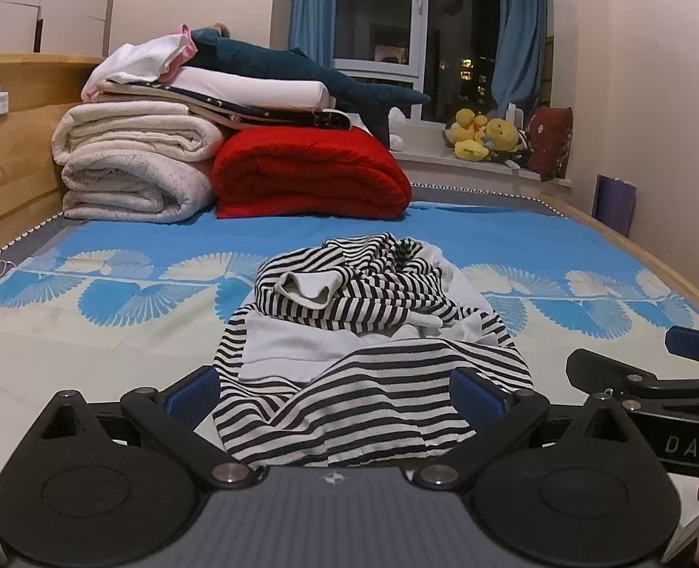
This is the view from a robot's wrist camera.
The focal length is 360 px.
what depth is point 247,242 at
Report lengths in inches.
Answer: 32.6 in
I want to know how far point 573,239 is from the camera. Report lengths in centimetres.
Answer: 103.7 cm
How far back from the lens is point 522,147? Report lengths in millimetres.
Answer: 1500 mm
